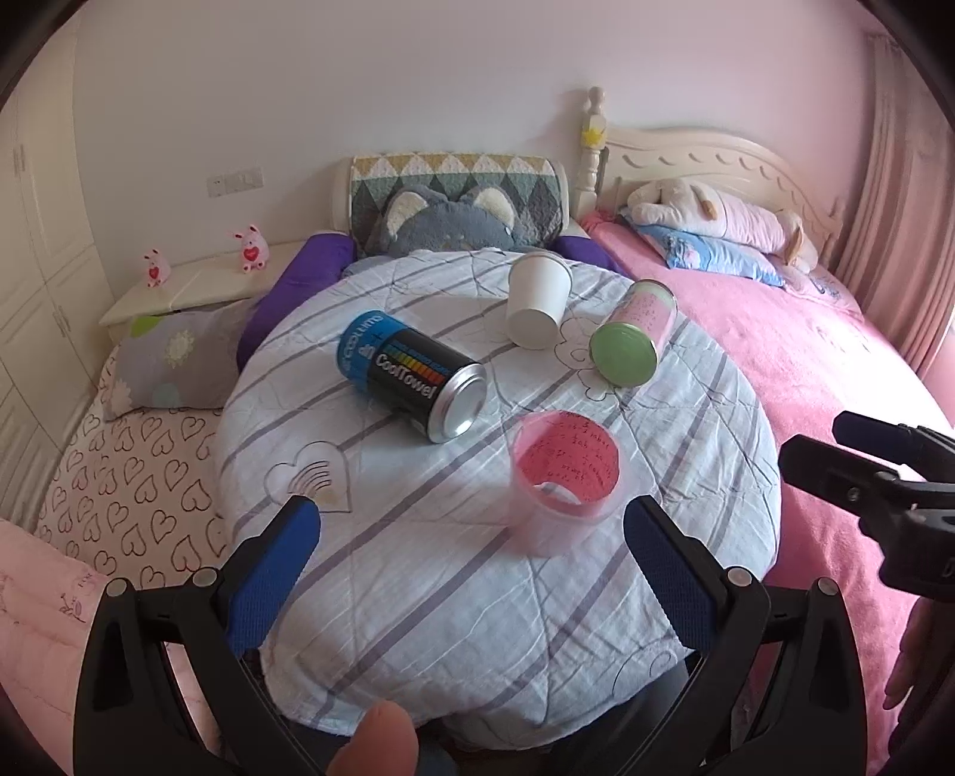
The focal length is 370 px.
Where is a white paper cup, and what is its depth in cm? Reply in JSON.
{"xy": [538, 301], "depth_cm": 34.0}
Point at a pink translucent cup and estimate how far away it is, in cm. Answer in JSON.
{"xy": [560, 483], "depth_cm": 21.5}
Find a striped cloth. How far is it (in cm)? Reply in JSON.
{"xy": [418, 585], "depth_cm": 19.2}
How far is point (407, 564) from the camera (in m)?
0.201
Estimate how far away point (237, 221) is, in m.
1.123
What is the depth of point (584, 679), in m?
0.154
